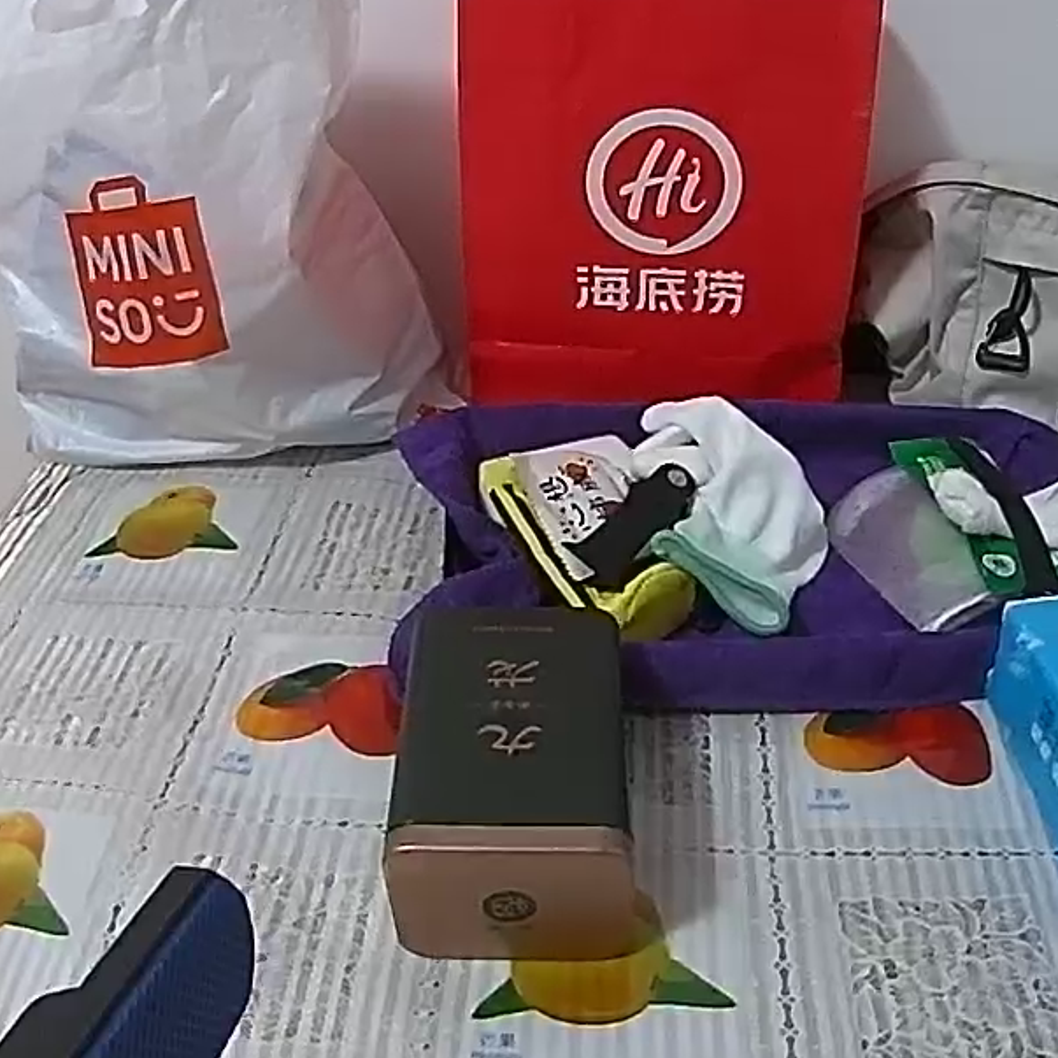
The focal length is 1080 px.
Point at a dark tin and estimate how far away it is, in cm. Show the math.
Position in the image: (507, 783)
Endpoints: (392, 788), (625, 780)
Size in pixels = √((625 − 392)² + (788 − 780)²) = 233 px
True size ≈ 7.7 cm
Distance = focal length × true size / size in pixels = 1080 × 7.7 / 233 = 35.7 cm
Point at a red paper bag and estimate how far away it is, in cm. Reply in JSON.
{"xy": [665, 186], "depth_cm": 56.7}
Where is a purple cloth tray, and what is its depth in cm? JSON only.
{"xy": [729, 667], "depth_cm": 44.8}
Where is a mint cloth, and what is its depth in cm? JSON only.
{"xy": [727, 572], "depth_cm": 47.8}
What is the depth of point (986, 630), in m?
0.47
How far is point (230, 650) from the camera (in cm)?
47.1
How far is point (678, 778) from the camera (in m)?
0.44
